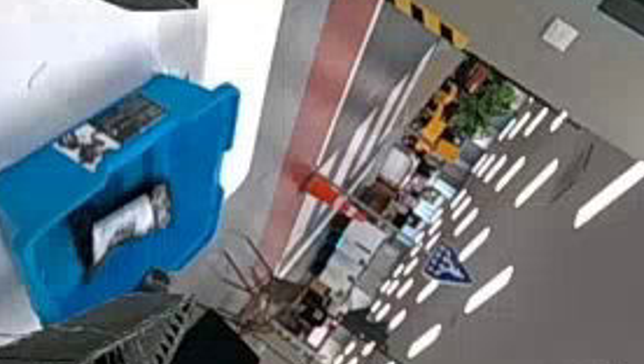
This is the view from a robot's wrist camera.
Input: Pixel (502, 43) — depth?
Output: 94.6 in
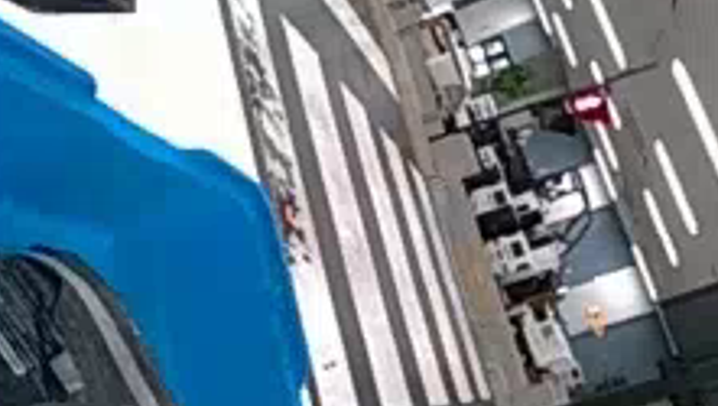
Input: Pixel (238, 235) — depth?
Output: 16.7 in
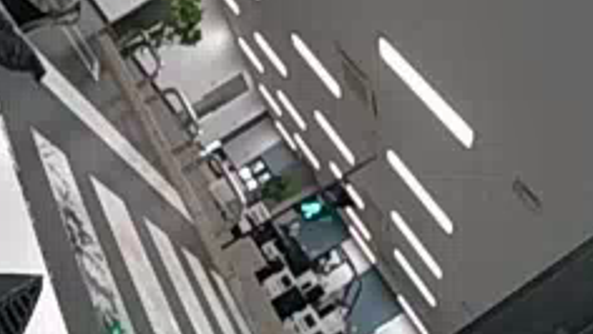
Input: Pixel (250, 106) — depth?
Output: 307.8 in
